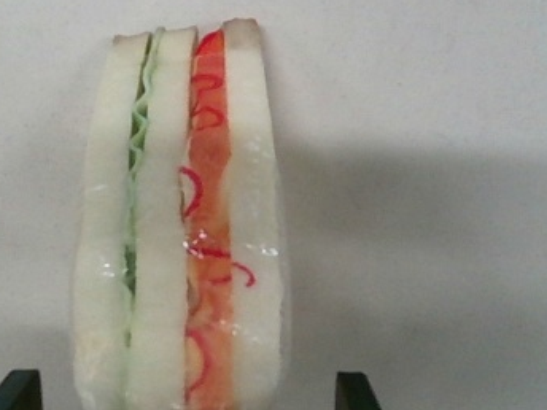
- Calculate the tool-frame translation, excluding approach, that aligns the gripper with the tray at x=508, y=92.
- Right 10.0 cm, then up 7.8 cm.
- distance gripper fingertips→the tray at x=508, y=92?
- 13.5 cm.
